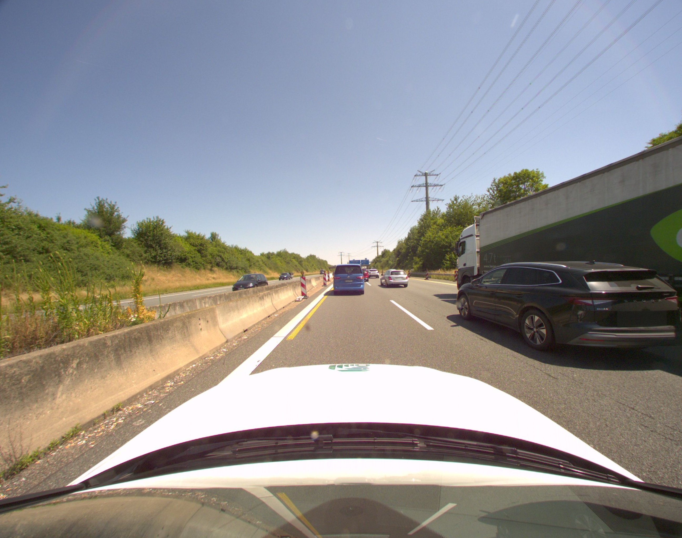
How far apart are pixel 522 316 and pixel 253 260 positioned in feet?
254

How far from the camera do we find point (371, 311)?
917cm

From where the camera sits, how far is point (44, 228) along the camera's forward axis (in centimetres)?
2380

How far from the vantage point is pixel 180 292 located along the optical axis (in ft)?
99.9

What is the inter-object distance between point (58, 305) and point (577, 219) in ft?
35.5

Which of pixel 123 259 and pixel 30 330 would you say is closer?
pixel 30 330

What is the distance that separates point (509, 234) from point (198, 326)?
34.8 ft

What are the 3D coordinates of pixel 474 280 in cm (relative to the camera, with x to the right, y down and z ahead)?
(326, 33, 645)

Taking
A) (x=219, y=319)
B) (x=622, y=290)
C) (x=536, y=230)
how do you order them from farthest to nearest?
(x=536, y=230), (x=219, y=319), (x=622, y=290)

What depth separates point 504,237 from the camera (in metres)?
10.1

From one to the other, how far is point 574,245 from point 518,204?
9.14ft

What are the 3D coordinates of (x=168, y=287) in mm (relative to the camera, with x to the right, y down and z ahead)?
(-20823, 2345, 29968)

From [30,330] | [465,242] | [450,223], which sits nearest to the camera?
[30,330]

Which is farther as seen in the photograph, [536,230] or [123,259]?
[123,259]

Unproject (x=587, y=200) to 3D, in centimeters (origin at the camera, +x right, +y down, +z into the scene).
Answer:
(630, -174, 665)

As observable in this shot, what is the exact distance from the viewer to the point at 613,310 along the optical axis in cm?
369

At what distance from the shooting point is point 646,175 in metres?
5.35

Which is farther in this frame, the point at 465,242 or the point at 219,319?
the point at 465,242

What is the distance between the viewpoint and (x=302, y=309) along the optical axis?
10052 mm

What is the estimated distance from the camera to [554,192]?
7.67 m

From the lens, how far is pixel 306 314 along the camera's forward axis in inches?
349

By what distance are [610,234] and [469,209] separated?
43559 millimetres

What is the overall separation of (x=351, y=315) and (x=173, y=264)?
145 ft
